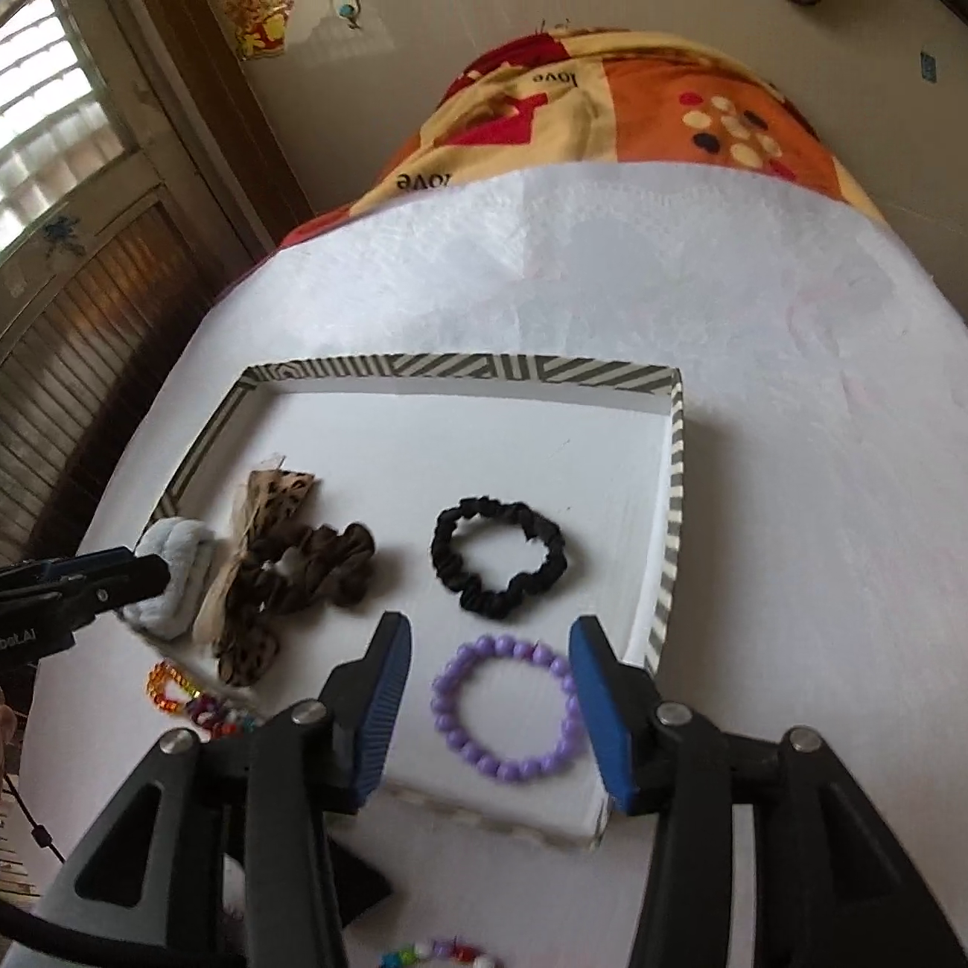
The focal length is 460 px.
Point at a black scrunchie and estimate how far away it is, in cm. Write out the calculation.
Pixel: (478, 599)
Edges: (443, 584), (546, 518)
Size in the image = √((546 - 443)² + (584 - 518)²) = 122 px
Actual size ≈ 5.9 cm
Distance from the camera = focal length · actual size / size in the image = 460 · 5.9 / 122 = 22.2 cm
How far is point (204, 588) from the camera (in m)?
0.261
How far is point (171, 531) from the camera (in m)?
0.252
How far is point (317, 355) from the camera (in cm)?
34.1
